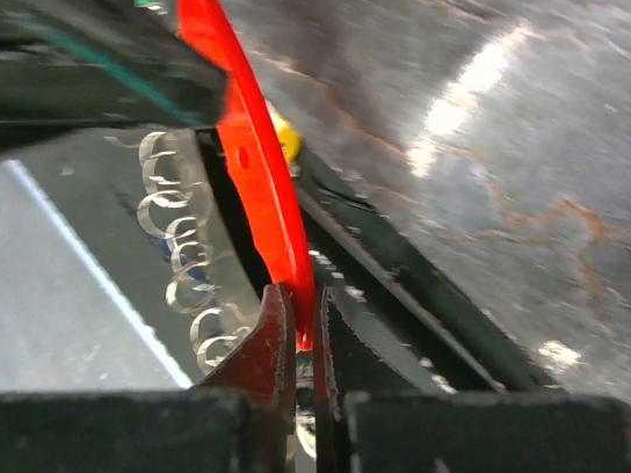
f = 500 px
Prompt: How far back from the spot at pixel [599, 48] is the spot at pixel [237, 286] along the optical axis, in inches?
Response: around 3.6 inches

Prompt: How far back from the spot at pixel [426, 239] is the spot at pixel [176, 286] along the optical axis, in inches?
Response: around 3.1 inches

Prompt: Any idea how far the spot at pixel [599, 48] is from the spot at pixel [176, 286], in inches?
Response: around 7.3 inches

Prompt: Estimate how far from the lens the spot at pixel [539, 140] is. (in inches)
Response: around 4.9 inches

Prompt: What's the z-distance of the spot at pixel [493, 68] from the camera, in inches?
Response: around 5.0 inches

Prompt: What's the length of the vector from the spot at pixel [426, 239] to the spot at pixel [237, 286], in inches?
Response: around 3.4 inches

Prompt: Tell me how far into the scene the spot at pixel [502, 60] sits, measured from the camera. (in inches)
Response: around 4.9 inches

